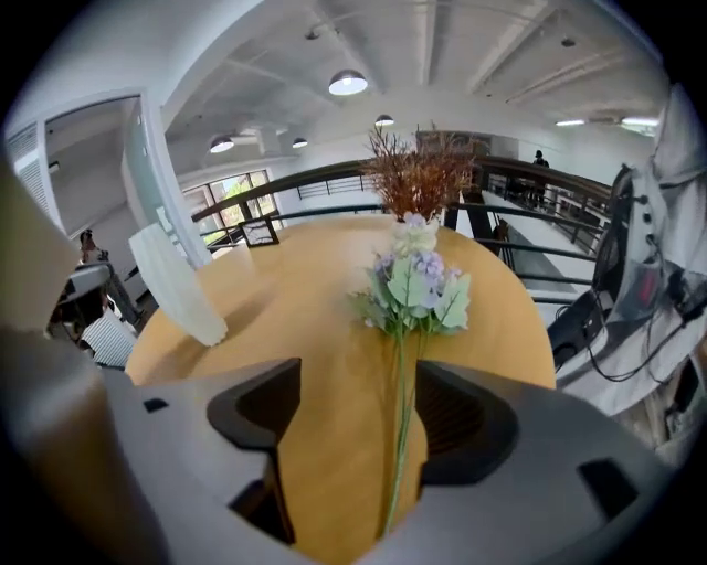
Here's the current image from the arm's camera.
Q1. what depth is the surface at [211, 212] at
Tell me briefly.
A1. The surface at [211, 212] sits 1149 mm from the camera.

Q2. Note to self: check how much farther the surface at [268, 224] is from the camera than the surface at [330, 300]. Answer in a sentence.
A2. Along the depth axis, the surface at [268, 224] lies beyond the surface at [330, 300] by 243 mm.

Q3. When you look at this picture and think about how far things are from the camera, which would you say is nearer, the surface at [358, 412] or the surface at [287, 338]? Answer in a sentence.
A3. Comparing the surface at [358, 412] and the surface at [287, 338], the smaller distance from the camera belongs to the surface at [358, 412].

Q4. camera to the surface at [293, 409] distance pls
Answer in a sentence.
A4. Measured from the camera, the surface at [293, 409] is 73 mm away.

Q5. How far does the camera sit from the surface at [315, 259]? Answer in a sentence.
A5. From the lens, the surface at [315, 259] is about 407 mm away.

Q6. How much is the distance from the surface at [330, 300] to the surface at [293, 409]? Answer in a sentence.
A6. The surface at [330, 300] and the surface at [293, 409] sit about 205 mm from each other.

